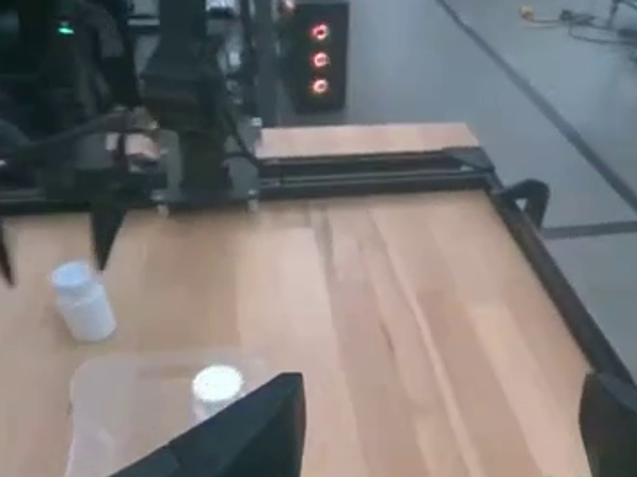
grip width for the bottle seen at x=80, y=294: 1.7 in
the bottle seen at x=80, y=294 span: 3.0 in
